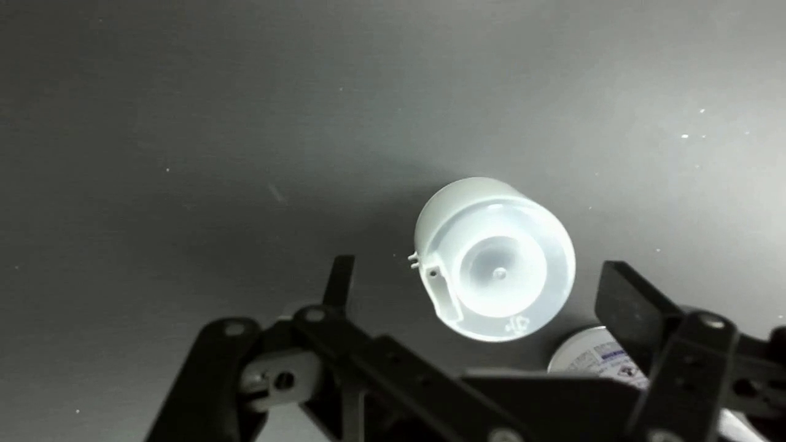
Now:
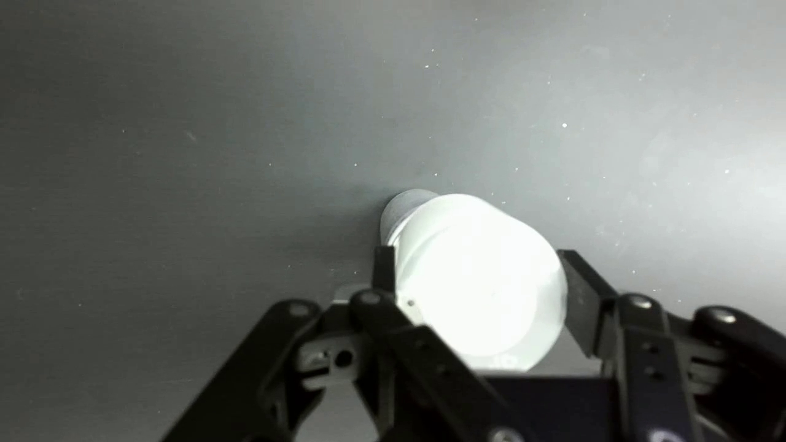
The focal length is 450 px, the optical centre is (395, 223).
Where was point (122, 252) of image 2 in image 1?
[151, 347]
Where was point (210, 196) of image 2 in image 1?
[295, 288]
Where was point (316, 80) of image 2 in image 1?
[496, 136]
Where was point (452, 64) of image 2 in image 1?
[726, 140]
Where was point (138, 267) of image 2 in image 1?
[173, 372]
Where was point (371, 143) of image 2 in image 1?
hidden
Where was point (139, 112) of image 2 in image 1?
[200, 146]
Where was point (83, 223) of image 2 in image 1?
[96, 300]
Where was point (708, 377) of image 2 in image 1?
on the gripper
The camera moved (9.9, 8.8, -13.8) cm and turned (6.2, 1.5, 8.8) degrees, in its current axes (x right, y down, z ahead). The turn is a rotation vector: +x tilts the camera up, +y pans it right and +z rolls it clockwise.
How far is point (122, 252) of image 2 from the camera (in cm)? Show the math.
In image 1: (151, 347)
Lens distortion: small
Corrected for the turn = (151, 347) rotated by (-6.2, -1.5, -8.8) degrees = (152, 443)
Shift in y = 443 - 252 = 191 px
Pixels from centre = 443 - 223 = 220 px
Depth = (focal length × move down - pixels from centre × move ahead) / shift = (450 × 8.8 - 220 × (-13.8)) / 191 = (3960 - (-3036)) / 191 = 6996 / 191 = 36.6 cm
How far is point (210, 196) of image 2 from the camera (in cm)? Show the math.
In image 1: (295, 288)
Lens distortion: small
Corrected for the turn = (295, 288) rotated by (-6.2, -1.5, -8.8) degrees = (295, 355)
Shift in y = 355 - 196 = 159 px
Pixels from centre = 355 - 223 = 132 px
Depth = (focal length × move down - pixels from centre × move ahead) / shift = (450 × 8.8 - 132 × (-13.8)) / 159 = (3960 - (-1821.6)) / 159 = 5781.6 / 159 = 36.4 cm
